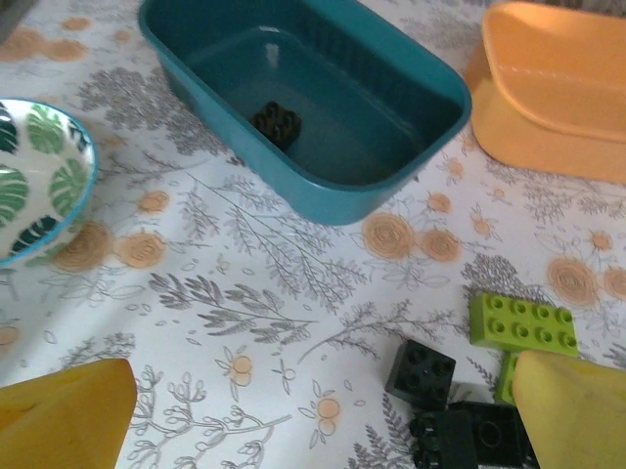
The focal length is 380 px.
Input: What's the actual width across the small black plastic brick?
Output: 3.4 centimeters.
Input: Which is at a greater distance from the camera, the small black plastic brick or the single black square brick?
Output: The single black square brick.
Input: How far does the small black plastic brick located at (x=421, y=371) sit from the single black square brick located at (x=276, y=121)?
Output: 20.8 centimeters.
